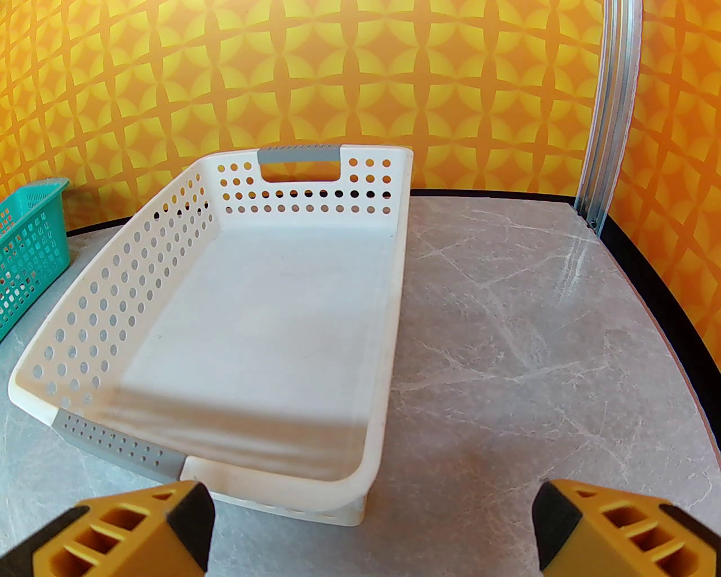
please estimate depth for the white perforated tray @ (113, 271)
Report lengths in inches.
Approximately 8.7 in
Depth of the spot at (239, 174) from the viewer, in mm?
Approximately 334 mm
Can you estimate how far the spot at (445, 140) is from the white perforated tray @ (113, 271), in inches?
Approximately 14.2 in
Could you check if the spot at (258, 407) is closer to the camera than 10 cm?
No
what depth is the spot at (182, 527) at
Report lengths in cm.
Approximately 7.1 cm
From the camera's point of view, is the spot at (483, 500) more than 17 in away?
No
